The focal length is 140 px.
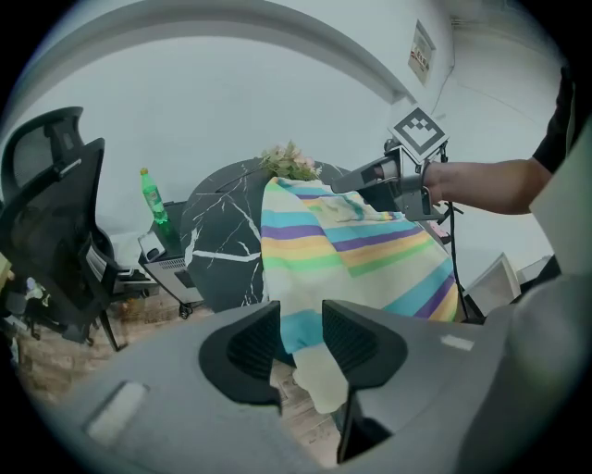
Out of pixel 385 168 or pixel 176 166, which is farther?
pixel 176 166

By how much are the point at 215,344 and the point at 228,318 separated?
0.076 feet

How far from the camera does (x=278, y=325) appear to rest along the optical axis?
0.094m

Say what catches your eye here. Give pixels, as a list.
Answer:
- green bottle [155, 199]

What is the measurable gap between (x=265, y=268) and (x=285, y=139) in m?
0.909

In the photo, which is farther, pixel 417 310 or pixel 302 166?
pixel 302 166

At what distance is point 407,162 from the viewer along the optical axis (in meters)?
0.142

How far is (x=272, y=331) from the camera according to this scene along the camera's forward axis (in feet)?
0.273

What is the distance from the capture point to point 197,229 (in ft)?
0.691

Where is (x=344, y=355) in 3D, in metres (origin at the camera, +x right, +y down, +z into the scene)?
(0.028, 0.075, 0.067)

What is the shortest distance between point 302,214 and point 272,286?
0.137 m

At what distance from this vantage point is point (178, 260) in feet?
1.327

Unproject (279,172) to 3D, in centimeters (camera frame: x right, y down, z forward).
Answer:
(-5.5, -17.3, 38.3)

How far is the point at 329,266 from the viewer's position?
0.184 meters

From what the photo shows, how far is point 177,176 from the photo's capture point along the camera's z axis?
62.3cm

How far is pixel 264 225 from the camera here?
21.2 cm

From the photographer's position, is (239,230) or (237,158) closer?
(239,230)

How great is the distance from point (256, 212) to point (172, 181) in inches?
30.85
